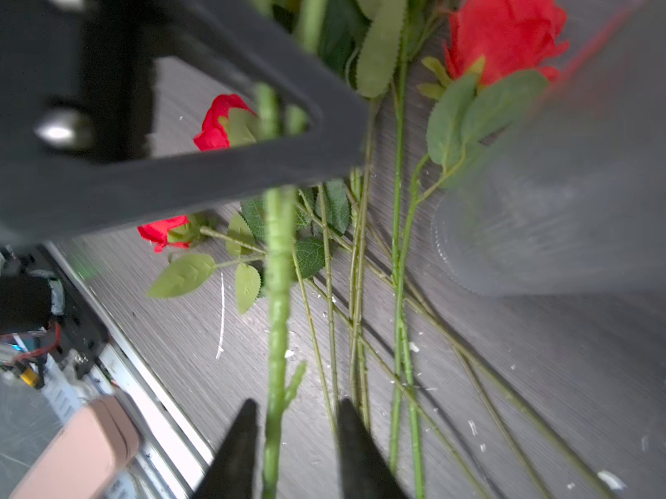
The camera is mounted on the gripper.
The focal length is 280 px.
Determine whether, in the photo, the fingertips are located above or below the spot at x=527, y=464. In the photo, the fingertips are above the spot at x=527, y=464.
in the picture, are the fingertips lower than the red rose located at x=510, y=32 Yes.
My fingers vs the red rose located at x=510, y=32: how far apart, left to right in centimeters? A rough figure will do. Taken left-right from the claw, the red rose located at x=510, y=32 is located 13 cm right.
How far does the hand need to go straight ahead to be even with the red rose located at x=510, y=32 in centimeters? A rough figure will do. Along the tool axis, the red rose located at x=510, y=32 sits beyond the tool tip by 14 cm.
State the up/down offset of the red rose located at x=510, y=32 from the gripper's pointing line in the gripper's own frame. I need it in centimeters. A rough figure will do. For the arm to point straight at the red rose located at x=510, y=32, its up/down shift in the gripper's own frame is 12 cm up.
